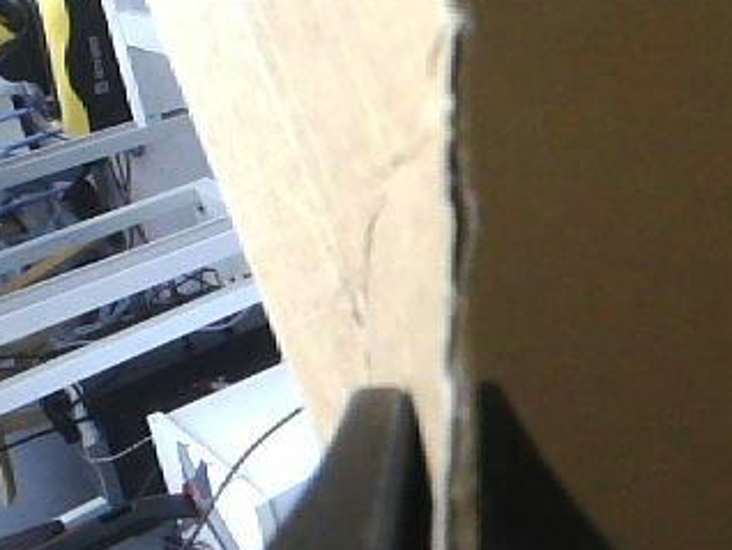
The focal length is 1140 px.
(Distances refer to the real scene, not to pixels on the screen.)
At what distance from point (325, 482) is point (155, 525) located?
5.842 feet

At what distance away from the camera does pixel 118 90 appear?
315.6 centimetres

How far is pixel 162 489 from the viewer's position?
217.6 cm

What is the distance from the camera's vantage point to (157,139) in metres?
3.050

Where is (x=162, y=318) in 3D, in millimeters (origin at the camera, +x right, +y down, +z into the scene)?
(-372, 78, 2128)

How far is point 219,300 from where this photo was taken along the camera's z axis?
218.3 centimetres

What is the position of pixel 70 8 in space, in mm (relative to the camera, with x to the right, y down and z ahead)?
(-793, -719, 3054)

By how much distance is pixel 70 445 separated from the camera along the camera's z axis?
2483 millimetres

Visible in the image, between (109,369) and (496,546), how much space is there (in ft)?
7.197

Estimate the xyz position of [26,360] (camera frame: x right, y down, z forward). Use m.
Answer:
(-0.610, 0.150, 2.122)

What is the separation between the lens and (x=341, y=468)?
0.099 metres

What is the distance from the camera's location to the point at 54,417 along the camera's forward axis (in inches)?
90.26

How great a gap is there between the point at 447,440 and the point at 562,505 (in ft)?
0.044

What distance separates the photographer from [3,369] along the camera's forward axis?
2.093 meters

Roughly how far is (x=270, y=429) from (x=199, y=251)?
0.423 metres

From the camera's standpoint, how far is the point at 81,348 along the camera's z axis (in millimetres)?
2050
